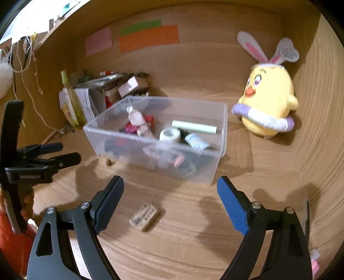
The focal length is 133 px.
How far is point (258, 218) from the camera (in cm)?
5.6
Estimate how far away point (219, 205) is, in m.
0.17
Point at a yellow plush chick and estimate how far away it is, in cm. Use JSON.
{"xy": [268, 100], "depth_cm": 20.1}
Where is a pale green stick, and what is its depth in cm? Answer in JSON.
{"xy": [193, 127], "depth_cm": 30.6}
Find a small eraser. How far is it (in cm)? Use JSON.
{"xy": [144, 218], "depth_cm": 15.4}
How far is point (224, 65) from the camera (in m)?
0.31
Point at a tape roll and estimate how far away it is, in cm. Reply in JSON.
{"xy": [169, 134], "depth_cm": 25.0}
